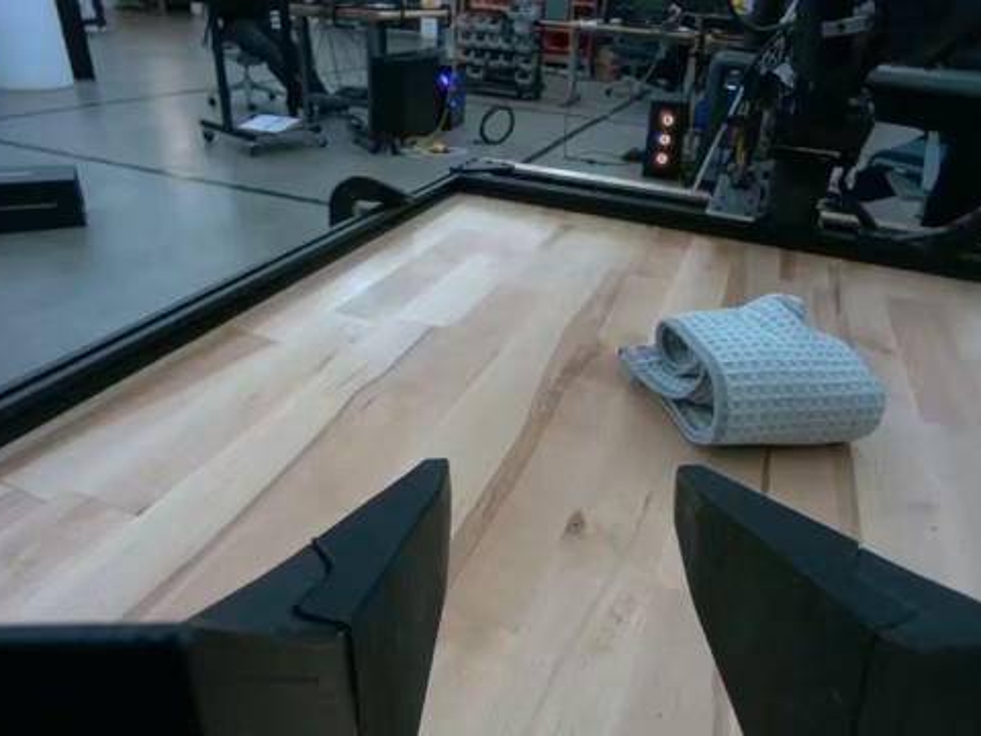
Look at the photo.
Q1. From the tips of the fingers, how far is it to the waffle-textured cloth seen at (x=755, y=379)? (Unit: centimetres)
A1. About 26.5 centimetres.

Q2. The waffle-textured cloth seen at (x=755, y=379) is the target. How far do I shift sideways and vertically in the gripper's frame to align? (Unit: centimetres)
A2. Right 12.0 centimetres and down 6.4 centimetres.

